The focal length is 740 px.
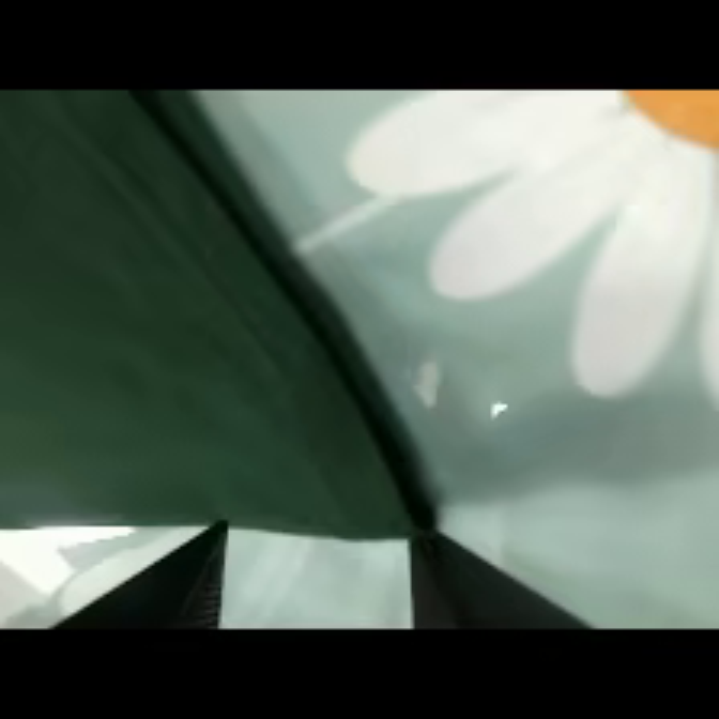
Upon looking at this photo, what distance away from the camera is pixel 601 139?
0.381 ft

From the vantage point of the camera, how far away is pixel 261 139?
0.14m

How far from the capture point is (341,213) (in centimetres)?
14.8

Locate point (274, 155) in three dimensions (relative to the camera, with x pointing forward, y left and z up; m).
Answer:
(0.146, 0.007, 0.048)

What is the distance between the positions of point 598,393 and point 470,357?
2.7 cm

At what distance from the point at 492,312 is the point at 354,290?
1.20 inches

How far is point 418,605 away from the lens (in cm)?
18.4

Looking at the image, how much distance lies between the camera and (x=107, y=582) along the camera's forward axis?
0.33m

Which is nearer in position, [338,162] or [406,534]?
[338,162]

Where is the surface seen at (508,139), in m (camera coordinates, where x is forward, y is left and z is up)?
(0.122, -0.033, 0.043)

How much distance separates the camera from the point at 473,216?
0.14 m

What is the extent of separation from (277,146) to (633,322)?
0.07m

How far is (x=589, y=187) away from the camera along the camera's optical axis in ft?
0.40

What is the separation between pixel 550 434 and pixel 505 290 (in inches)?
1.48

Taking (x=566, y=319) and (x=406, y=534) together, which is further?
(x=406, y=534)

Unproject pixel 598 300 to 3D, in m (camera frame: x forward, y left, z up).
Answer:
(0.134, -0.052, 0.018)

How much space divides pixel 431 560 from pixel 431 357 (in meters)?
0.05

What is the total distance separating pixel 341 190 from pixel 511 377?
0.05 m

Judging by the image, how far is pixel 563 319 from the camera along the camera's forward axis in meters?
0.14

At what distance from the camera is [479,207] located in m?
0.13
